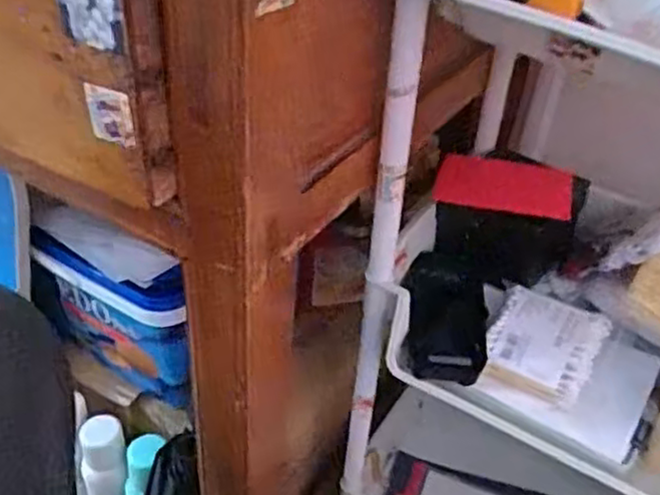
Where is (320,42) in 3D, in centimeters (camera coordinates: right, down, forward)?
(-0.4, -9.5, 32.8)

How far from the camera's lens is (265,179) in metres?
0.322

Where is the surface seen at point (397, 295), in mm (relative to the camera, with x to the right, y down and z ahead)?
(44, 31, 462)

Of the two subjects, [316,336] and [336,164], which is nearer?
[336,164]

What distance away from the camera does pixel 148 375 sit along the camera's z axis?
58.8cm

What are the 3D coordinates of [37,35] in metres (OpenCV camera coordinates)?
(-0.125, -0.091, 0.306)

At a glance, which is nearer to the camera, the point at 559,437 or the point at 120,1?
the point at 120,1

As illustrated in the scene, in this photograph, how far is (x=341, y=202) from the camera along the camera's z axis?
0.403 meters

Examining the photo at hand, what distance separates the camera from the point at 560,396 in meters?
0.456

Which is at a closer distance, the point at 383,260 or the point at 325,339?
the point at 383,260

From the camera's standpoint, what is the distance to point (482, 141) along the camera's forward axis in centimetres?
56.2

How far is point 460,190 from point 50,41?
0.983 feet

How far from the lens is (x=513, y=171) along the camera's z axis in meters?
0.532

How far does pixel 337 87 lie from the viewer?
0.357 metres

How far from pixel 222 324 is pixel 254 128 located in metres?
0.123

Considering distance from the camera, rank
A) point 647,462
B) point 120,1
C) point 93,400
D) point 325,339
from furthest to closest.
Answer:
point 325,339 → point 93,400 → point 647,462 → point 120,1

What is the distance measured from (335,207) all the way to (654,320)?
0.725ft

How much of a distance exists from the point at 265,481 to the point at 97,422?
18.0 cm

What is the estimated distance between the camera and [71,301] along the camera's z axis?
0.596 meters

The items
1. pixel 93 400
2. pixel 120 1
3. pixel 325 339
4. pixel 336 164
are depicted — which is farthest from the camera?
pixel 325 339

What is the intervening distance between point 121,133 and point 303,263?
409 mm

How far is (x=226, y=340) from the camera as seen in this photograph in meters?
0.382
